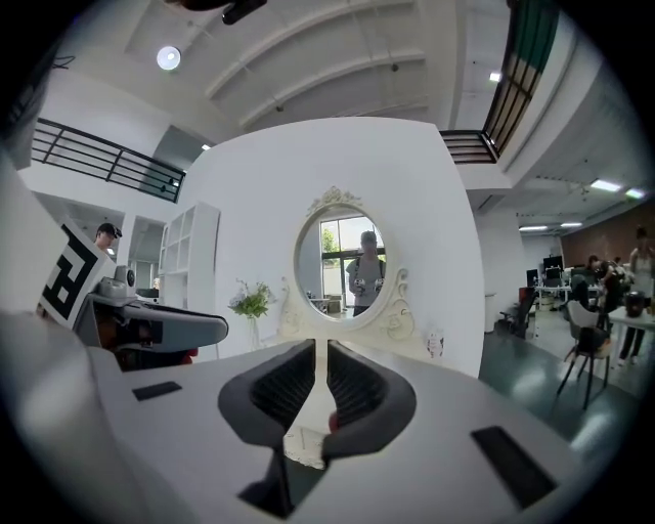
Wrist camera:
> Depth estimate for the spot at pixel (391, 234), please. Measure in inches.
around 25.3 inches
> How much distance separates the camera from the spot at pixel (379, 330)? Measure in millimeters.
around 614 millimeters
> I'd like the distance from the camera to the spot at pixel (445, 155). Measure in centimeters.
around 58.9 centimeters
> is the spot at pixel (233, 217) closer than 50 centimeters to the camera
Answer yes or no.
no
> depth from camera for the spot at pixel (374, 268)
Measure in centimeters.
around 67.3 centimeters
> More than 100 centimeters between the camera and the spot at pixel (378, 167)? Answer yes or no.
no
